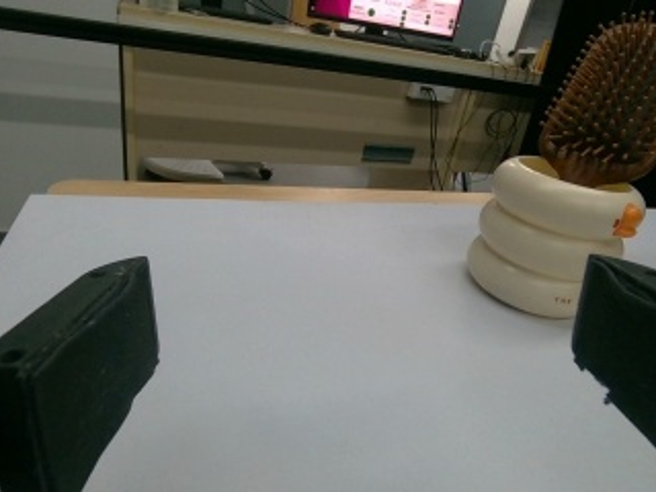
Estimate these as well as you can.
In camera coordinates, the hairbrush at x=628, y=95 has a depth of 32 centimetres.
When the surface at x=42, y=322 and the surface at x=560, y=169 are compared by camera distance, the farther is the surface at x=560, y=169.
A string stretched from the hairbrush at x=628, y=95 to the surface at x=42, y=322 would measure 38 centimetres.
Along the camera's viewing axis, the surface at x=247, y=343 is 25 centimetres out.
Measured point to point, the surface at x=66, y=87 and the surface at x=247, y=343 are 124 centimetres apart.
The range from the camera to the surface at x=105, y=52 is 118 centimetres.
